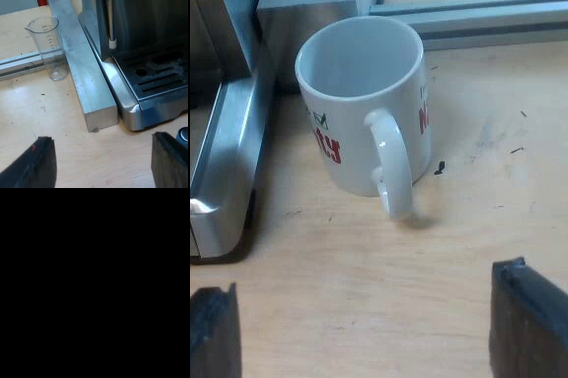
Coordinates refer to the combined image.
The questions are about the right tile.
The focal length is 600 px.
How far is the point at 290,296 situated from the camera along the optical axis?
0.38 meters

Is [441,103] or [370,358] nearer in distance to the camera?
[370,358]

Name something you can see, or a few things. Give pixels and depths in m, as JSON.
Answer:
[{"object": "white mug", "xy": [363, 108], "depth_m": 0.356}]

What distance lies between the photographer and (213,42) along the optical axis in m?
0.42

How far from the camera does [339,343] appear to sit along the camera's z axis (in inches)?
14.00

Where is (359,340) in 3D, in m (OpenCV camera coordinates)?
(-0.012, 0.089, 0.356)

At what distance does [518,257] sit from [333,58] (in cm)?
17.7

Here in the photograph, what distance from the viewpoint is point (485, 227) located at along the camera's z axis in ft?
1.30

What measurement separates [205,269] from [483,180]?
0.20 metres

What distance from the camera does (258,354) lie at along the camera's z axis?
356 mm

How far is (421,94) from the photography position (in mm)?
381

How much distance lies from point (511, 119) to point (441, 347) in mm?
190

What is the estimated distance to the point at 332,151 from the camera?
398mm

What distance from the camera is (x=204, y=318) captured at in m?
0.10

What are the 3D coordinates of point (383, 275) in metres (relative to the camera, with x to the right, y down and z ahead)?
(0.003, 0.055, 0.383)

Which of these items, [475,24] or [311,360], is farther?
[475,24]

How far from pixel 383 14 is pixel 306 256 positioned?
226 mm
